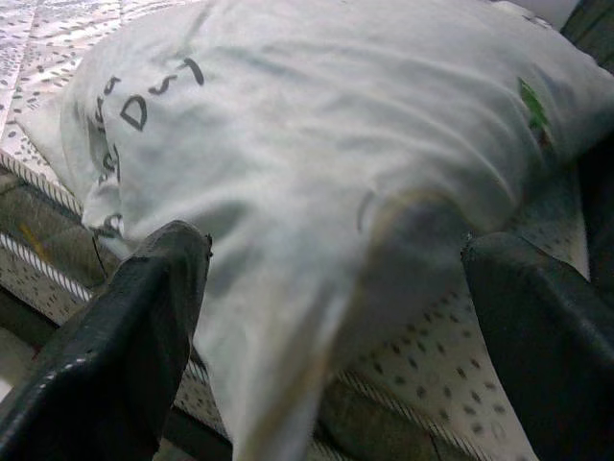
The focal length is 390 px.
Is distance camera to the spot at (440, 16) smaller than 0.1 m? Yes or no? No
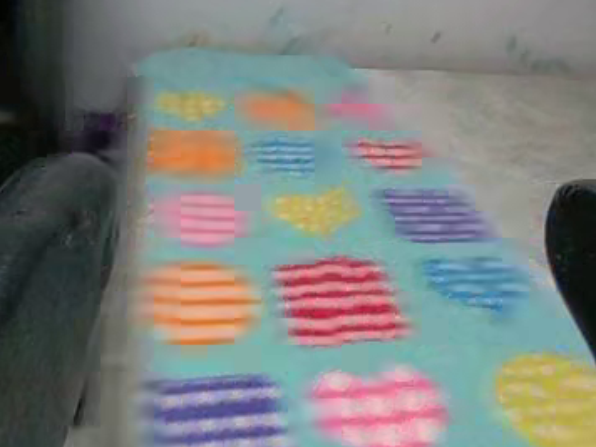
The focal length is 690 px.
Is distance camera to the spot at (479, 427) smaller than 1 m? Yes or no? Yes
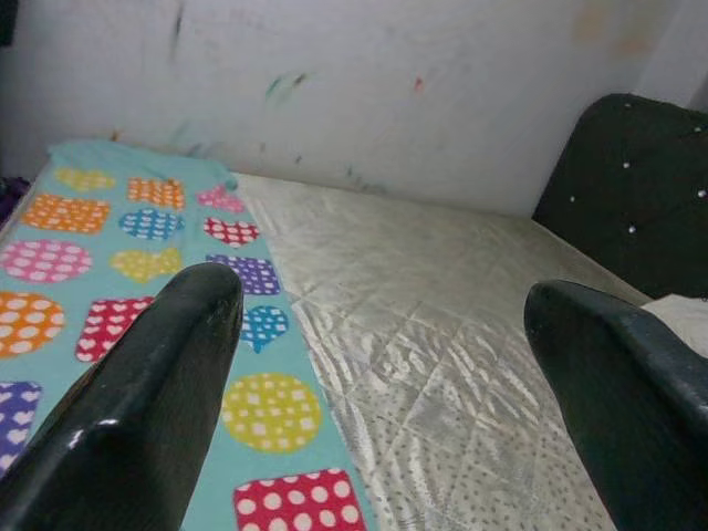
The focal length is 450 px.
Is distance camera to the spot at (81, 148) smaller than 2 m? Yes or no? Yes
